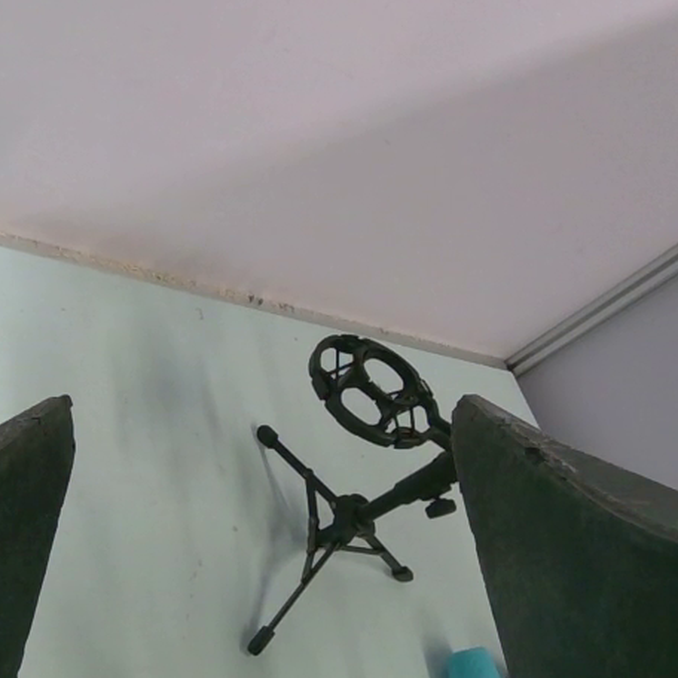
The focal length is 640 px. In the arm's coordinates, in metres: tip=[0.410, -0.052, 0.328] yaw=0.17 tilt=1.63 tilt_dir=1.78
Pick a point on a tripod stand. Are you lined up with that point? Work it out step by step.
Tripod stand: at (424, 486)
Going straight down, the gripper lands: left of the picture
Error right in the picture: about 0.254 m
Error up in the picture: about 0.150 m
Picture right, in the arm's axes = (cos(yaw), sin(yaw)) = (cos(0.17), sin(0.17)) = (0.986, 0.169)
Picture up, in the arm's axes = (-sin(yaw), cos(yaw)) = (-0.169, 0.986)
Move = error right * picture right + error up * picture up = 0.254 * (0.986, 0.169) + 0.150 * (-0.169, 0.986) = (0.225, 0.191) m
New position = tip + move = (0.410, -0.052) + (0.225, 0.191) = (0.635, 0.139) m
Length of the move = sqrt(0.225^2 + 0.191^2) = 0.295 m
Lined up (within 0.02 m)? 0.295 >= 0.02, so no
